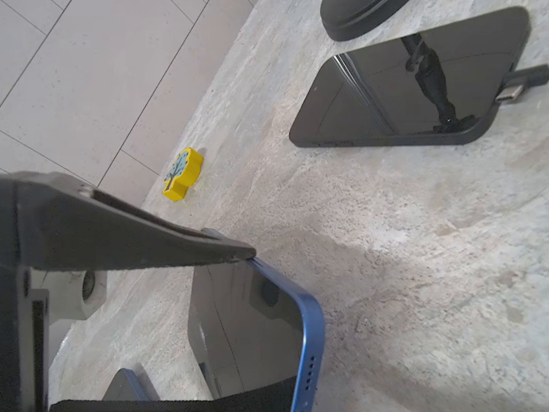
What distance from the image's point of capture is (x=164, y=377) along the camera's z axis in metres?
0.25

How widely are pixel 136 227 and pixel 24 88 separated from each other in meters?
0.48

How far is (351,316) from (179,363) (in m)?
0.15

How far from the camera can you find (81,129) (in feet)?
1.73

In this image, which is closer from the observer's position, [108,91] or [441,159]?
[441,159]

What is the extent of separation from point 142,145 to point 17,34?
166mm

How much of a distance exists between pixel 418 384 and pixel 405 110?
0.13 meters

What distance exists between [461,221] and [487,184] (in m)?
0.02

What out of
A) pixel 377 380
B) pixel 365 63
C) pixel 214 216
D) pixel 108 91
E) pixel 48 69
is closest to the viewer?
pixel 377 380

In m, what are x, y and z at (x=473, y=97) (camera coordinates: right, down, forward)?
(0.095, -0.047, 0.160)

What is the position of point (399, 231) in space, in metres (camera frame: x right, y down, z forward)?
(0.061, 0.012, 0.161)

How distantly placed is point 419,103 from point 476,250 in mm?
87

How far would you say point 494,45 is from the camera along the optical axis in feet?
0.55

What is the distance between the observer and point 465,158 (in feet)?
0.51

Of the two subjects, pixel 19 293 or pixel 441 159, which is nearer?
pixel 19 293

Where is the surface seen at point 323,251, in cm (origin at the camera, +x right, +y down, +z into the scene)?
(2.9, 2.5, 19.3)

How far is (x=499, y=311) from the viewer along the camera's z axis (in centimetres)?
11.0

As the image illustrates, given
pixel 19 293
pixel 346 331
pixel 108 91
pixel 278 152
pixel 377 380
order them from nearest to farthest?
pixel 19 293 < pixel 377 380 < pixel 346 331 < pixel 278 152 < pixel 108 91

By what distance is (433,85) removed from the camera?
0.18 meters

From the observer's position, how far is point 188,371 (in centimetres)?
23.2

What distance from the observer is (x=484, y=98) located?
15.5cm

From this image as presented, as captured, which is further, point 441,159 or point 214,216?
point 214,216

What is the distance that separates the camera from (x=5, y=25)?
19.09 inches
